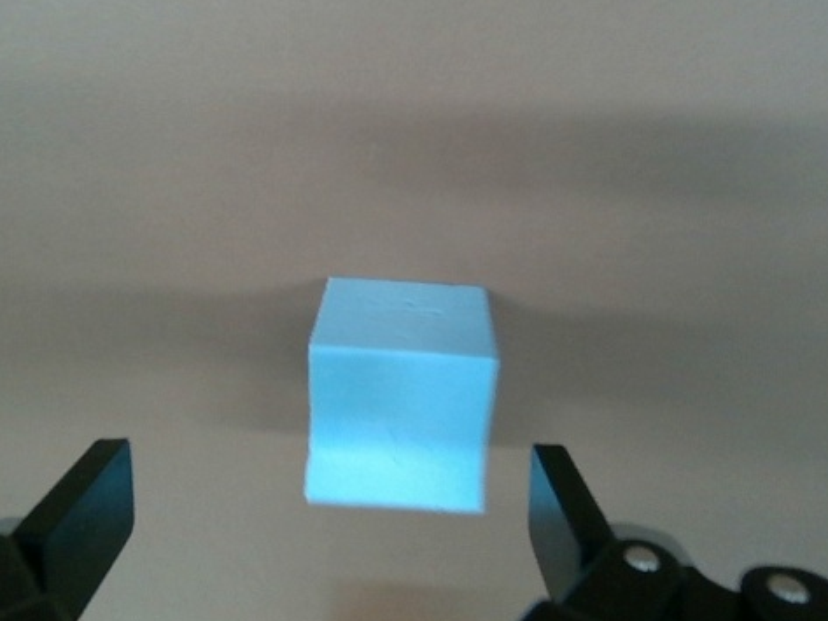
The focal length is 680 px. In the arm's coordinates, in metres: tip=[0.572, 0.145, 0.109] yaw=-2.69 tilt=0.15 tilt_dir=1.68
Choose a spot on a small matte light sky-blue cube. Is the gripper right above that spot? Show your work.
Small matte light sky-blue cube: at (403, 357)
Where the gripper would land: (355, 356)
Offset right in the picture ≈ 0.016 m
Offset up in the picture ≈ 0.000 m
Picture right, in the arm's axes = (cos(yaw), sin(yaw)) = (cos(-2.69), sin(-2.69)) = (-0.900, -0.436)
Picture up, in the arm's axes = (-sin(yaw), cos(yaw)) = (0.436, -0.900)
Move = offset right × picture right + offset up × picture up = 0.016 × (-0.900, -0.436) + 0.000 × (0.436, -0.900) = (-0.014, -0.007) m
New position = tip + move = (0.572, 0.145) + (-0.014, -0.007) = (0.558, 0.138) m
Distance to move = √((-0.014)² + (-0.007)²) = 0.016 m
Lined up (within 0.02 m)? 0.016 < 0.02, so yes
